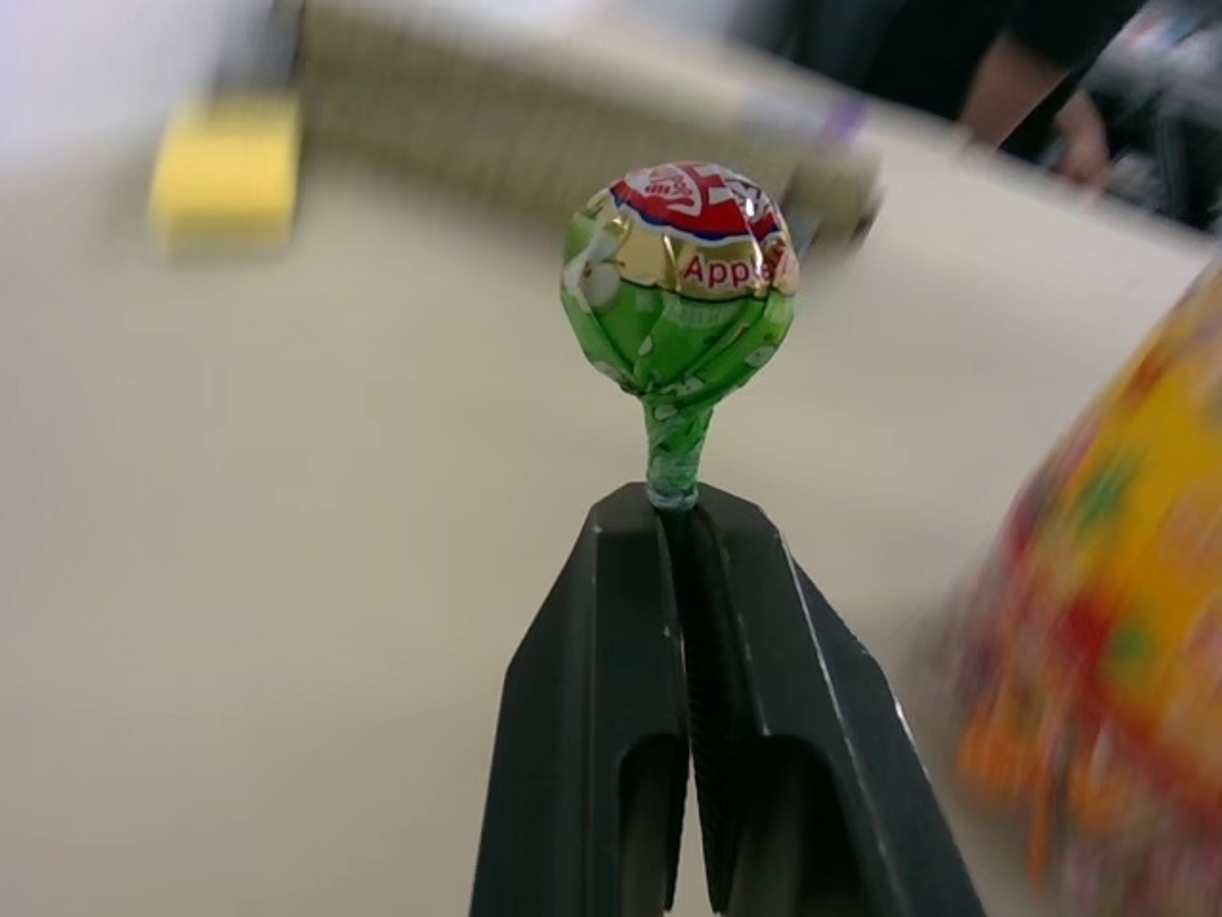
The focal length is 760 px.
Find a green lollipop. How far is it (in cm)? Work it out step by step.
Position in the image: (680, 266)
Endpoints: (597, 369), (797, 278)
Size in the image = √((797 - 597)² + (369 - 278)²) = 220 px
Actual size ≈ 2.4 cm
Depth = focal length × actual size / size in the image = 760 × 2.4 / 220 = 8.3 cm
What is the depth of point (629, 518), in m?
0.082
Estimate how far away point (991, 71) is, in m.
0.921
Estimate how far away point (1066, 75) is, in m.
0.904
